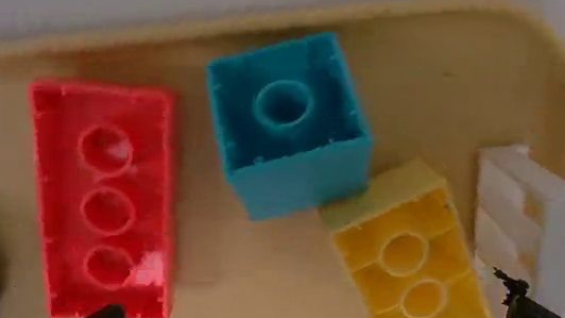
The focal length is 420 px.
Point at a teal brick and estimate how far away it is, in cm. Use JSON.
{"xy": [286, 162], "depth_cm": 9.2}
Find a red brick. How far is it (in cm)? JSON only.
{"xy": [135, 232], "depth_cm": 11.4}
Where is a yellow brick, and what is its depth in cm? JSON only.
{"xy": [417, 279], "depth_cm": 11.4}
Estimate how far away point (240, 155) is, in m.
0.097
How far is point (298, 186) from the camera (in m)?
0.102
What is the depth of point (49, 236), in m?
0.109
